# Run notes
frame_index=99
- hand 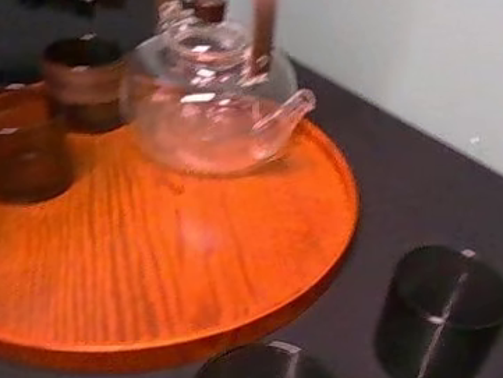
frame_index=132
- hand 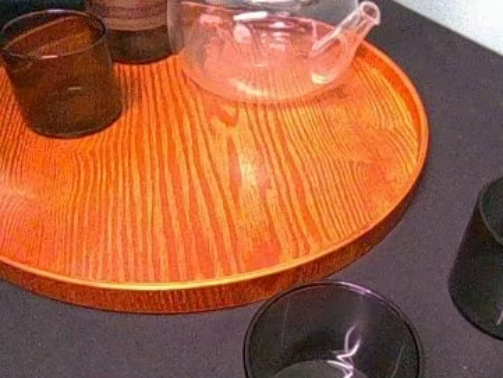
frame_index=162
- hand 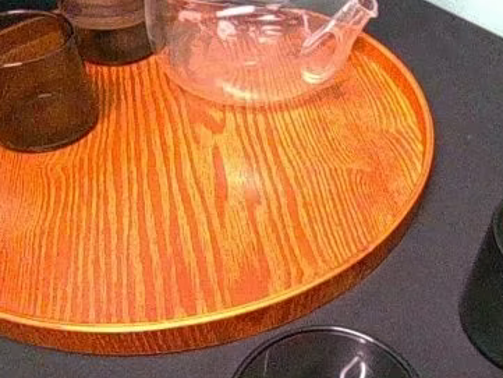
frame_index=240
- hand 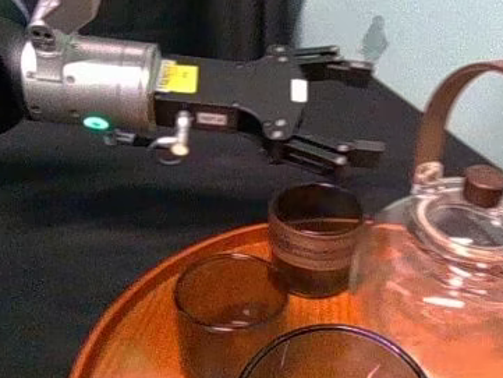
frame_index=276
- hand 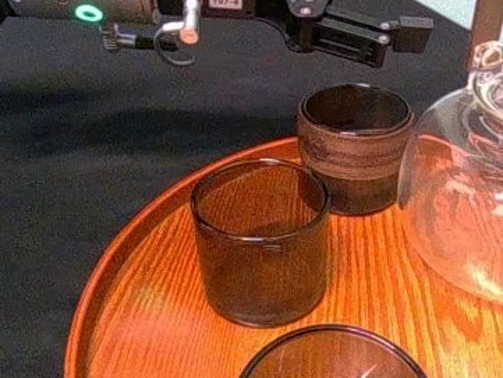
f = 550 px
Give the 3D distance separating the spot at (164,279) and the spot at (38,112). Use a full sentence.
The straight-line distance between the spot at (164,279) and the spot at (38,112) is 255 mm.
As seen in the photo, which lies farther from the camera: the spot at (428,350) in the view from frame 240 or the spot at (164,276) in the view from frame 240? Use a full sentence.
Of the pair the spot at (428,350) in the view from frame 240 and the spot at (164,276) in the view from frame 240, the one farther out is the spot at (164,276) in the view from frame 240.
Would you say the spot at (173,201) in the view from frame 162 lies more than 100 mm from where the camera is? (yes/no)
yes
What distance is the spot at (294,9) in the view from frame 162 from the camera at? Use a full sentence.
The distance between the lens and the spot at (294,9) in the view from frame 162 is 335 mm.
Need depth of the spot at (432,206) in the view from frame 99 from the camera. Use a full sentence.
The camera depth at the spot at (432,206) in the view from frame 99 is 436 mm.
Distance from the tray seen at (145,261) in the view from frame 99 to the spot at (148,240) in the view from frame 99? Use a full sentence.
From the spot at (148,240) in the view from frame 99 to the tray seen at (145,261) in the view from frame 99 it is 21 mm.
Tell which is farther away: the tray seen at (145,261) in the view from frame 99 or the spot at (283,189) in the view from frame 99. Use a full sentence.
Between the spot at (283,189) in the view from frame 99 and the tray seen at (145,261) in the view from frame 99, the one that lies farther from the camera is the spot at (283,189) in the view from frame 99.
